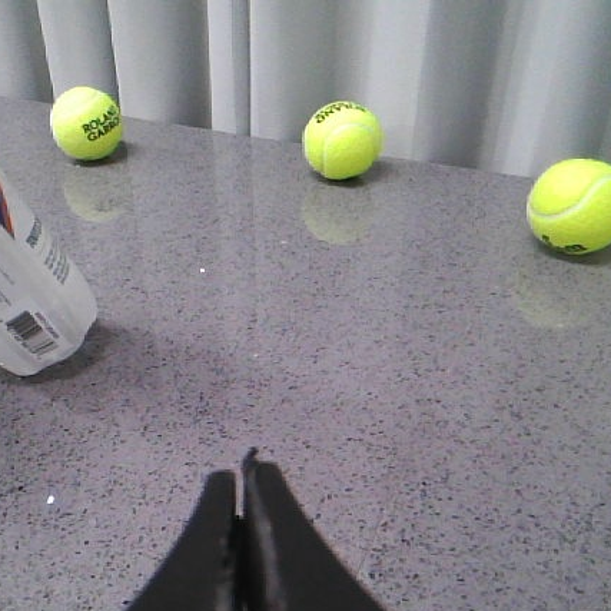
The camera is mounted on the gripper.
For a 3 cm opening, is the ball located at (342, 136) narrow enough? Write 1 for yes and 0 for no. 0
